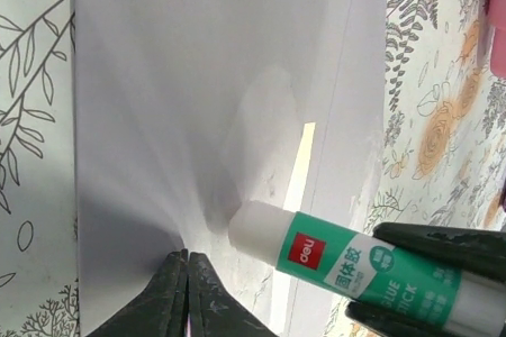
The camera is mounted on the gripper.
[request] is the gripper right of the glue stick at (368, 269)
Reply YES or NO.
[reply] NO
